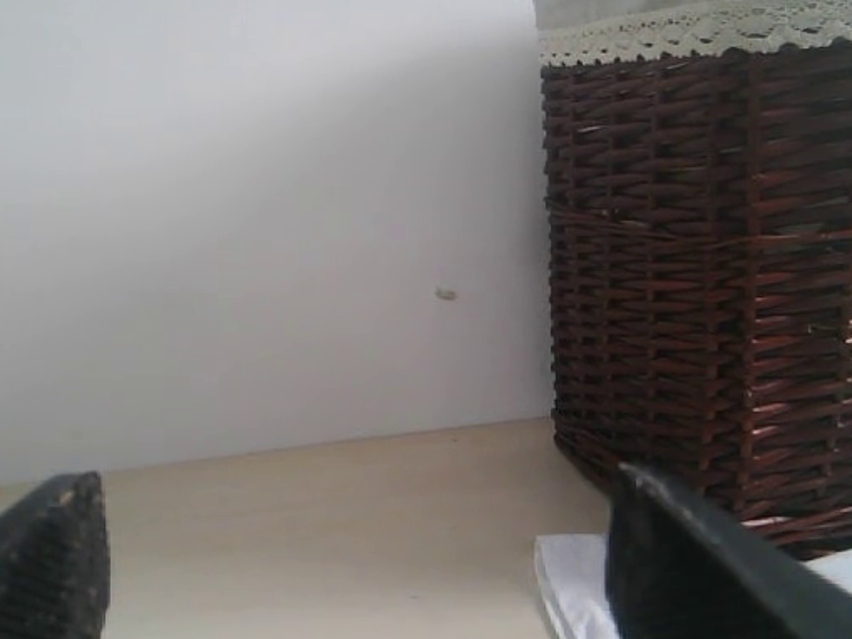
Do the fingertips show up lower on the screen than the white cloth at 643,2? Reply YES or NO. YES.
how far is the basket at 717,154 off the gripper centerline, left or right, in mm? The side offset from the fingertips to the basket works out to 188 millimeters to the right.
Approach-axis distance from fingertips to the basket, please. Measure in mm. Along where the gripper points, the separation between its tips and the basket is 327 millimeters.
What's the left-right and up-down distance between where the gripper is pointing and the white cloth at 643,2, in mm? In the wrist camera view, aligning the jaws with the white cloth at 643,2 takes a move of 156 millimeters to the right and 70 millimeters up.
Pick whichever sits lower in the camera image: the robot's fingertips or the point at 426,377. The robot's fingertips are lower in the camera image.
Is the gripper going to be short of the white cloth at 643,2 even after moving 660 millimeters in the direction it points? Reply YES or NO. NO
